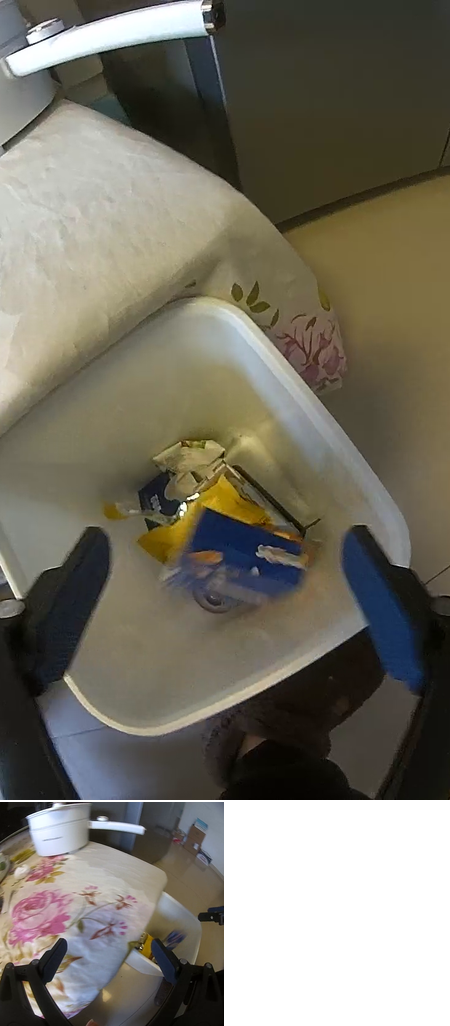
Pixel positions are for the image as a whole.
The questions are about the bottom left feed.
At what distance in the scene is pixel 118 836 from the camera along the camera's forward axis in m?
0.401

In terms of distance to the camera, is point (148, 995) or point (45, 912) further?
point (148, 995)

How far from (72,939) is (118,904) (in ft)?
0.359

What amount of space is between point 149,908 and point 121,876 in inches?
4.21

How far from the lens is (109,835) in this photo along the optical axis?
424 mm

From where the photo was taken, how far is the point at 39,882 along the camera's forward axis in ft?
0.721

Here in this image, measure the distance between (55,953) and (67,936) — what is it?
0.085 meters

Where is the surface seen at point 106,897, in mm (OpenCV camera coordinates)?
(-11, -35, 215)

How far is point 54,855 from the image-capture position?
282mm

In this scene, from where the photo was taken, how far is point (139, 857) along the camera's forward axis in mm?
524

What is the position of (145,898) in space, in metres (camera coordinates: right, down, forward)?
(0.075, -0.032, 0.224)

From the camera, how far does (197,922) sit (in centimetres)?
27.4

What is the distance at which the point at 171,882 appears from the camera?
74.9 cm

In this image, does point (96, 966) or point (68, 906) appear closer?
point (96, 966)

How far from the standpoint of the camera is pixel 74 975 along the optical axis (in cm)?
13.3

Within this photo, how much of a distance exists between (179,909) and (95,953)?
0.301m

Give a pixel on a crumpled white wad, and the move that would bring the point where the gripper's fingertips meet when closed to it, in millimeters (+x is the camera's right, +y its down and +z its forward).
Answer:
(21, 871), offset (-253, -150, 68)

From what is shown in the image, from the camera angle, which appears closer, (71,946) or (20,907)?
(71,946)
